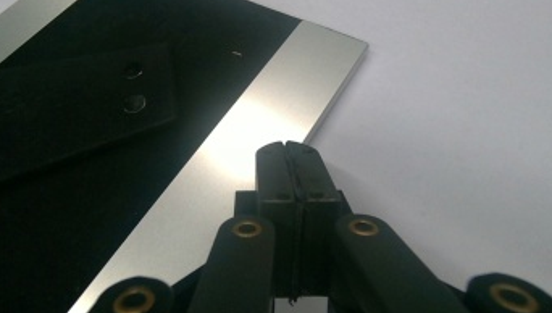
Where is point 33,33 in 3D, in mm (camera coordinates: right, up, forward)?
(-112, 57, 152)

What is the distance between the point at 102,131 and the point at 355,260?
0.321 ft

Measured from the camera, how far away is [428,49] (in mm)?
141

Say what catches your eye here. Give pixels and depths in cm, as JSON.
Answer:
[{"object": "silver strip", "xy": [250, 137], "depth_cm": 12.2}]

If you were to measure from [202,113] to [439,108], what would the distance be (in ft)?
0.278

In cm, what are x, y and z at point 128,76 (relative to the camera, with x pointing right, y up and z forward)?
(-5.7, 3.1, 13.1)

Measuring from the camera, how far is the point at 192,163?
117 millimetres

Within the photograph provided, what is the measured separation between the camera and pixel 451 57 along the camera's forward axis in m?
0.138

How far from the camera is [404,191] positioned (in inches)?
4.48

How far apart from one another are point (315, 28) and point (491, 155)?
0.268 feet

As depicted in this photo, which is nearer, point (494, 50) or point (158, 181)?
point (158, 181)

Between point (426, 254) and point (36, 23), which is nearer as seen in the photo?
point (426, 254)

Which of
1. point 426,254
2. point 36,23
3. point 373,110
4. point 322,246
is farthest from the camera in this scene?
point 36,23

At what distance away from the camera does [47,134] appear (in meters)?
0.119

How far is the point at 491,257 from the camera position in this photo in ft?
0.340

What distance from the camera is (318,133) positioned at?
0.125 metres

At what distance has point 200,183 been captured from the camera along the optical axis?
11.4 centimetres

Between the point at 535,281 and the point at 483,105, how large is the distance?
59 millimetres
